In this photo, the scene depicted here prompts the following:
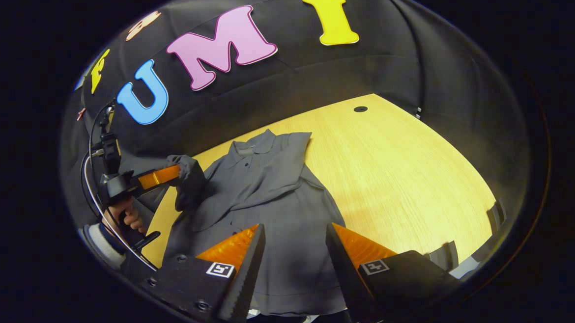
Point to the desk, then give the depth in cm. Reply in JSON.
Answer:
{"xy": [410, 175], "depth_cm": 25.7}

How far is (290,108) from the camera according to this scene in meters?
0.635

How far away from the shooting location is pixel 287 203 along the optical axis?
32.9 cm

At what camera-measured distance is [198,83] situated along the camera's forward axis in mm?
452

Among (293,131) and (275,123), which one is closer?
(293,131)

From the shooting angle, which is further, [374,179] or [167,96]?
[167,96]

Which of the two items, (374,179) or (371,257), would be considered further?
(374,179)

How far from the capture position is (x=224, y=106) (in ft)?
1.875

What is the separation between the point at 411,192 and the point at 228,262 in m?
0.319

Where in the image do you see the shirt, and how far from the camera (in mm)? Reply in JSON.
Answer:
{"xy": [281, 215], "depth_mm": 310}

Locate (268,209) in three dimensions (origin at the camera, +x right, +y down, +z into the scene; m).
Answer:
(-0.044, 0.121, 0.334)

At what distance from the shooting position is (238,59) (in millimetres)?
415

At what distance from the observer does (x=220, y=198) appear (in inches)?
16.12

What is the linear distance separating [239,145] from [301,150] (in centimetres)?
32.3

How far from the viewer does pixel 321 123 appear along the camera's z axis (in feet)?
1.803

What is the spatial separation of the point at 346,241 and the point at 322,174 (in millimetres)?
269

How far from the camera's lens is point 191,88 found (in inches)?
18.16

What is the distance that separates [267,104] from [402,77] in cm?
67.7

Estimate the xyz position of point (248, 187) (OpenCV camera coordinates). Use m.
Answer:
(-0.101, 0.075, 0.392)
